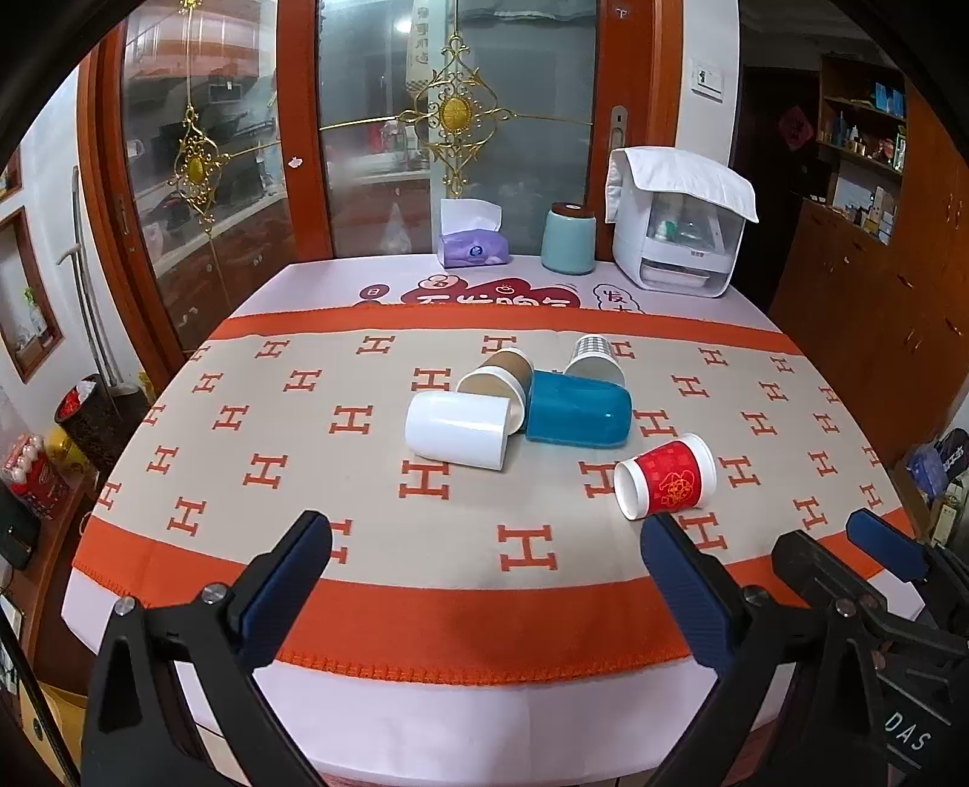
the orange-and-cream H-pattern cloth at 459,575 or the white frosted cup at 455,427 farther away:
The white frosted cup
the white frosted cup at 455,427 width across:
6 cm
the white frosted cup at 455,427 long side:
9 cm
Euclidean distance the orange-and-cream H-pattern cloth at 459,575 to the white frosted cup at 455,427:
13 cm
